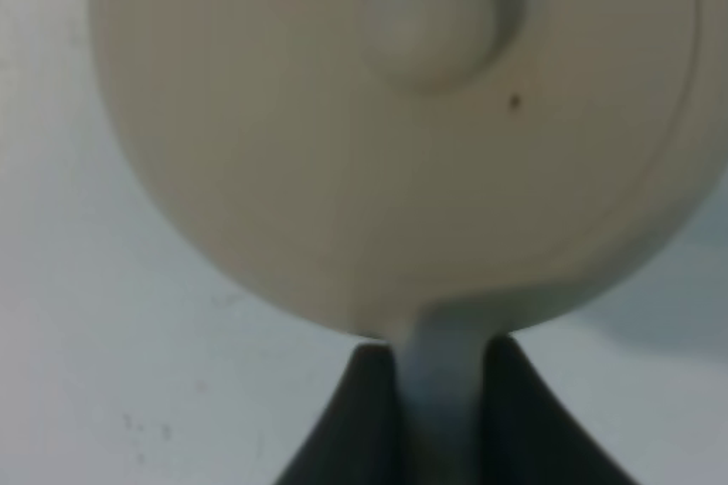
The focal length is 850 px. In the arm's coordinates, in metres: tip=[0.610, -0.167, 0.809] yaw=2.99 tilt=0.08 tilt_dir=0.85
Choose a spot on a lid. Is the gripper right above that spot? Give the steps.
Lid: at (435, 19)
Spot straight below the gripper: (422, 383)
Error right in the picture ≈ 0.001 m
Error up in the picture ≈ 0.046 m
Picture right, in the arm's axes = (cos(yaw), sin(yaw)) = (cos(2.99), sin(2.99)) = (-0.989, 0.151)
Picture up, in the arm's axes = (-sin(yaw), cos(yaw)) = (-0.151, -0.989)
Move = error right · picture right + error up · picture up = 0.001 · (-0.989, 0.151) + 0.046 · (-0.151, -0.989) = (-0.008, -0.045) m
Goal = tip + move = (0.610, -0.167) + (-0.008, -0.045) = (0.602, -0.212) m
Length of the move = √((-0.008)² + (-0.045)²) = 0.046 m
Lined up (within 0.02 m)? 0.046 ≥ 0.02, so no
